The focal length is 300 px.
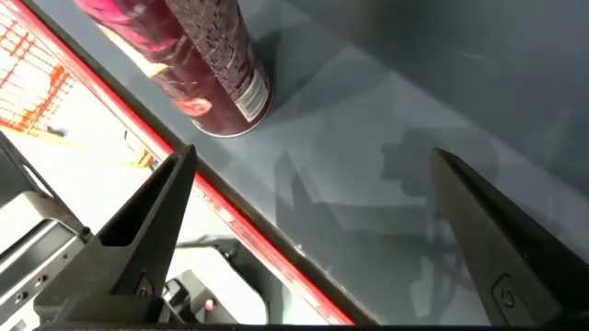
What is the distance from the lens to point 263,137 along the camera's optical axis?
8.38 inches

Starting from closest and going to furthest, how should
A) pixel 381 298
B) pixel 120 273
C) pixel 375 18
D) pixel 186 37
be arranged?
pixel 120 273, pixel 186 37, pixel 381 298, pixel 375 18

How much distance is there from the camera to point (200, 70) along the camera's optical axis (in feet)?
0.472

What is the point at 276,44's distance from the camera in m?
0.239

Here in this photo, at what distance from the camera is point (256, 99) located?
0.642 ft

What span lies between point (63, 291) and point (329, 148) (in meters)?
0.166

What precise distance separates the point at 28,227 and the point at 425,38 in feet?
1.517

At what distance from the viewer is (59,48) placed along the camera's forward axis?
25.6 cm

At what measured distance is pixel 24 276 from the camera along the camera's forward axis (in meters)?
0.355

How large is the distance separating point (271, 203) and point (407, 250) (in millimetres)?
89

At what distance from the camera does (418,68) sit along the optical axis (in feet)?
0.723

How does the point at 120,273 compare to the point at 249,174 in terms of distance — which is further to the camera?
the point at 249,174

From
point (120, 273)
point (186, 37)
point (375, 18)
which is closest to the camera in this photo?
point (120, 273)

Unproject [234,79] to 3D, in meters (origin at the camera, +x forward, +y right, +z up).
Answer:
(0.164, -0.032, 0.047)

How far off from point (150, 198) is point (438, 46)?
0.222m

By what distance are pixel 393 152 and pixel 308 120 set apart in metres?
0.062

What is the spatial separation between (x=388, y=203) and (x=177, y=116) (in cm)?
16.1

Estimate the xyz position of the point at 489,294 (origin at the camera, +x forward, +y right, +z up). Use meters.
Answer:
(0.087, 0.057, -0.037)

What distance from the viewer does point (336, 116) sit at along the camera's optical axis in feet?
0.708

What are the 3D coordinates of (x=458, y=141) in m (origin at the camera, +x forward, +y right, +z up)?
(0.201, 0.111, 0.016)

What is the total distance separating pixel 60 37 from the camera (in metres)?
0.259

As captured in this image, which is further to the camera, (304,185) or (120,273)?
(304,185)

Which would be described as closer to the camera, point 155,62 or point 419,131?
point 155,62
